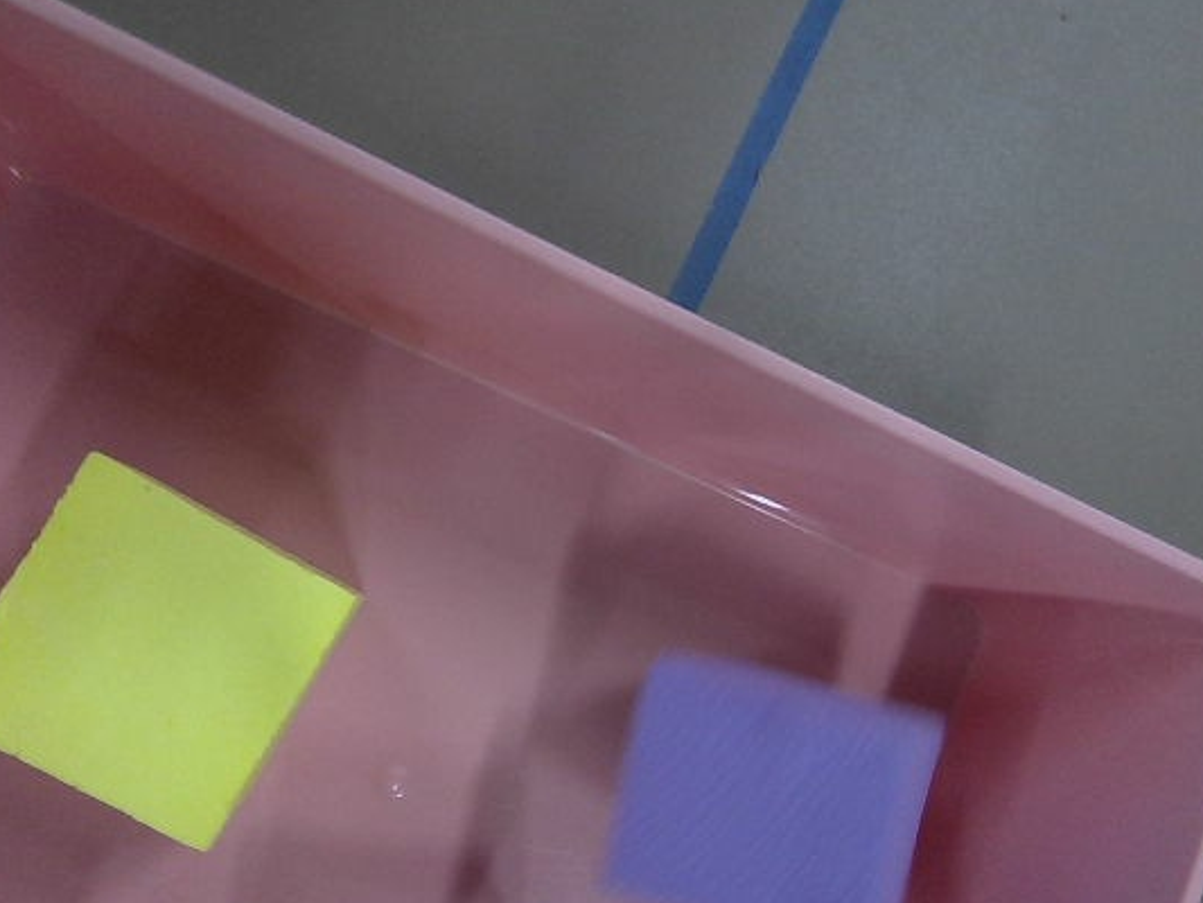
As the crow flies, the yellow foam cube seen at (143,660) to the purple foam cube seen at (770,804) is 14.4 centimeters.
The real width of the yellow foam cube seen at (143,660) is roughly 6.3 centimeters.
